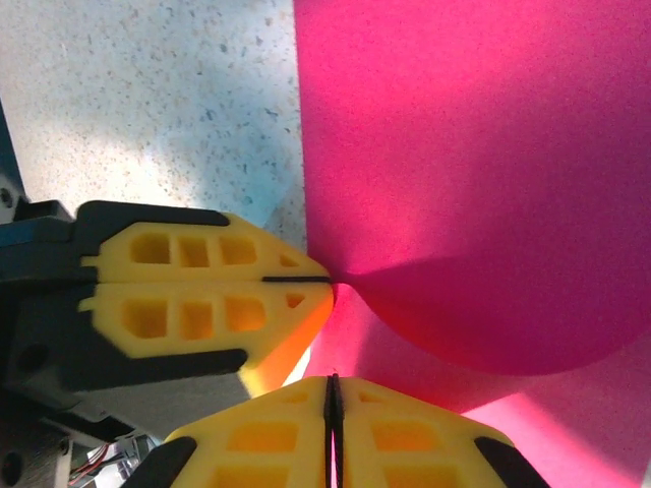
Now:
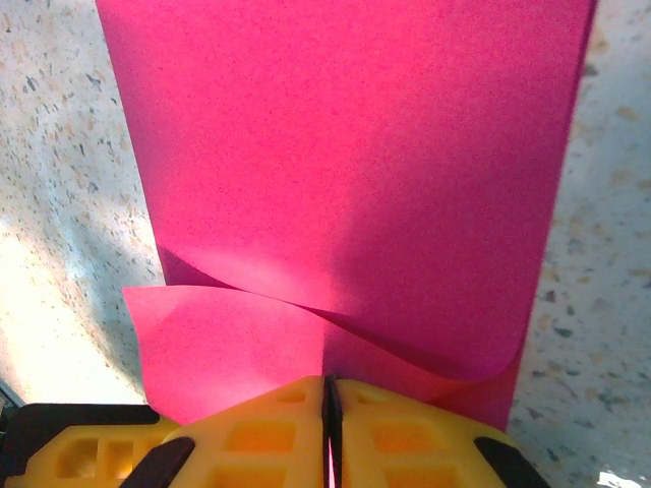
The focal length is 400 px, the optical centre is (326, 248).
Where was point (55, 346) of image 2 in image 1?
hidden
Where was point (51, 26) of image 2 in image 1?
[241, 71]
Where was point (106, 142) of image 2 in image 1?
[271, 163]
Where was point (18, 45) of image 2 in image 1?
[206, 84]
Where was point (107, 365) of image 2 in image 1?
hidden
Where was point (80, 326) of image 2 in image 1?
hidden
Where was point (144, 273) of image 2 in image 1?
hidden
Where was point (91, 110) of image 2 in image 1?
[262, 136]
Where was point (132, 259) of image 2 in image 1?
hidden
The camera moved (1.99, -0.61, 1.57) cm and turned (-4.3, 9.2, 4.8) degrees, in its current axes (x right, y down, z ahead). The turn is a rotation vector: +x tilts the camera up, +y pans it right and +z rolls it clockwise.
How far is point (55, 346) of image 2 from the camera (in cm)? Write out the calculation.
Match in image 1: hidden, so can't triangulate
Depth: about 22.2 cm
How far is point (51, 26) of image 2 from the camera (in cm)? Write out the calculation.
Match in image 1: (241, 71)
Lens distortion: small
Corrected for the turn = (241, 71) rotated by (4.3, -9.2, -4.8) degrees = (149, 34)
Shift in x = 149 - 51 = 98 px
Pixels from centre = 149 - 326 = -177 px
Depth = (focal length * move right - pixels from centre * move ahead) / shift = (400 * 1.99 - (-177) * 1.57) / 98 = (796 - (-277.89)) / 98 = 1073.89 / 98 = 11.0 cm
